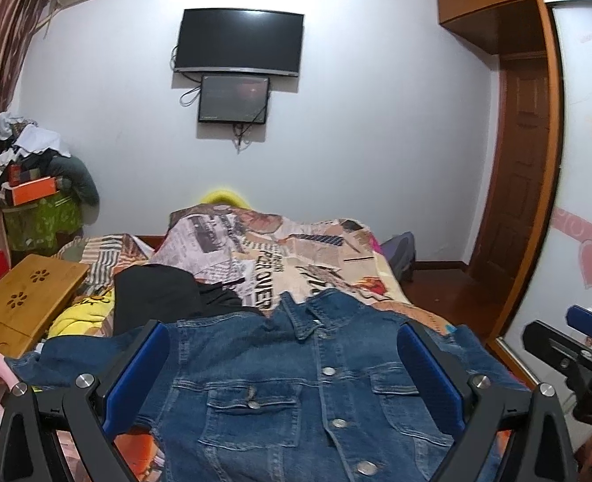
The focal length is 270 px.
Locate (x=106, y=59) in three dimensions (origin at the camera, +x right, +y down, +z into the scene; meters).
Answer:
(-1.125, -1.116, 1.064)

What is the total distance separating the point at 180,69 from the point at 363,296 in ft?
4.748

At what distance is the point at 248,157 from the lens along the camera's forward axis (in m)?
1.499

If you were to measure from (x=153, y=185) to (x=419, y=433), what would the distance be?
1656mm

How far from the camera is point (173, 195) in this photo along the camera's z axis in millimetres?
1489

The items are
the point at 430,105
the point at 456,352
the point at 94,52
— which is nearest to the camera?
the point at 456,352

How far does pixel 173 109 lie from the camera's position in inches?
51.34

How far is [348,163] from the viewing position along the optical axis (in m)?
1.616

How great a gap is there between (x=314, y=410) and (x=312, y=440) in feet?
0.160

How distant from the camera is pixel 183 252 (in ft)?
2.242

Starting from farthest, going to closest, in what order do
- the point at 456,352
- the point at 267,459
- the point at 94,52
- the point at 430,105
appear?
the point at 430,105, the point at 94,52, the point at 456,352, the point at 267,459

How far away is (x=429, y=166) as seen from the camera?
171.6 cm

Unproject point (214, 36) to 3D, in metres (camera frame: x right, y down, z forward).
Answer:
(-0.433, -1.133, 1.137)

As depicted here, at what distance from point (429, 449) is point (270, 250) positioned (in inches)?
27.15

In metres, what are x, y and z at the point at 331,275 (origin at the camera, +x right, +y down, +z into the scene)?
(0.103, 0.100, 0.775)

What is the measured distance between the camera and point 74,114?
1.131m

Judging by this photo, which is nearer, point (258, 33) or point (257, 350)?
point (257, 350)

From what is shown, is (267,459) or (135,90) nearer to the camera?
(267,459)

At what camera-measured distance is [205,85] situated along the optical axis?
1235 mm

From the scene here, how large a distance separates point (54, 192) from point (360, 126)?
180.5 cm

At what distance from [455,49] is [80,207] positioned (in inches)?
112.54

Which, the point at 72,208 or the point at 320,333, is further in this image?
the point at 72,208

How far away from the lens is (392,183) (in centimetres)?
172.3
